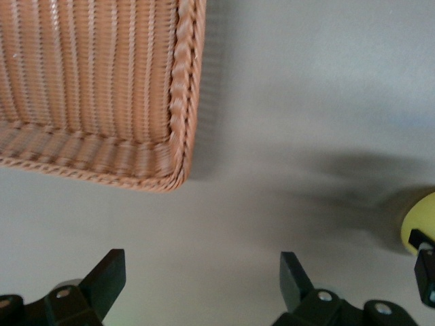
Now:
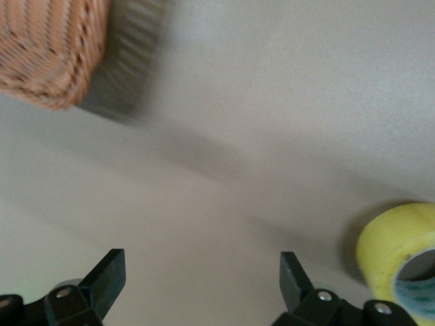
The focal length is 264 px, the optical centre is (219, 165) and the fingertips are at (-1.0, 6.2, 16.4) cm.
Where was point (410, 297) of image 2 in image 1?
out of view
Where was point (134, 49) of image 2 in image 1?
[201, 126]
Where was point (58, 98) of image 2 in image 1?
[170, 182]
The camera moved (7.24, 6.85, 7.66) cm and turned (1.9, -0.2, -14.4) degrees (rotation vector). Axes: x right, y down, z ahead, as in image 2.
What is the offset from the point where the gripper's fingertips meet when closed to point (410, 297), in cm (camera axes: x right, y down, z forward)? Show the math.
Same point in image 1: out of view, so can't triangulate
Depth ≈ 25.4 cm
Right of the camera ≈ 18.5 cm
Down from the camera ≈ 12.8 cm
From the fingertips = (right, down, depth) - fingertips = (18.5, 12.8, 25.4) - (-1.0, 6.2, 16.4) = (19.5, 6.6, 9.0) cm
Would closing now pinch that exact spot? no
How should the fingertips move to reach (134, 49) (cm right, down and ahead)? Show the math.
Same point in image 1: (201, 126)
Lens distortion: small
Corrected for the turn = (201, 126) rotated by (-1.9, 0.2, 14.4) degrees = (211, 132)
Disparity in y = 132 - 49 = 83 px
Pixels from centre = 132 - 165 = -33 px
Depth = (focal length · move down - pixels from centre · move ahead) / disparity = (264 · 6.85 - (-33) · 7.66) / 83 = (1808.4 - (-252.78)) / 83 = 2061.18 / 83 = 24.8 cm
Right of the camera = (x - centre x) · depth / focal length = (134 - 219) · 24.8 / 264 = -8.0 cm
Down from the camera = (y - centre y) · depth / focal length = (49 - 165) · 24.8 / 264 = -10.9 cm
From the fingertips = (right, down, depth) - fingertips = (-8.0, -10.9, 24.8) - (-1.0, 6.2, 16.4) = (-7.0, -17.1, 8.4) cm
Would closing now pinch that exact spot? no
